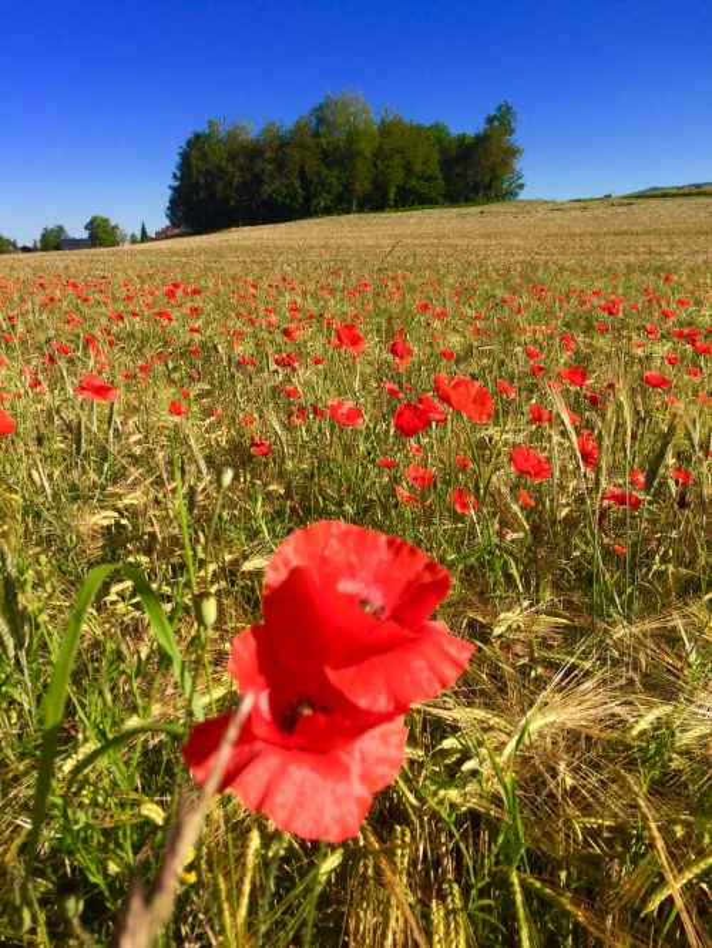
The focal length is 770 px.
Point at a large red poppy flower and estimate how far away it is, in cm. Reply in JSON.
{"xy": [299, 745], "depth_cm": 24.1}
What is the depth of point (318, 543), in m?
0.27
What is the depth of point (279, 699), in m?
0.27
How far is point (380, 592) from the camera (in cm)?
27.1
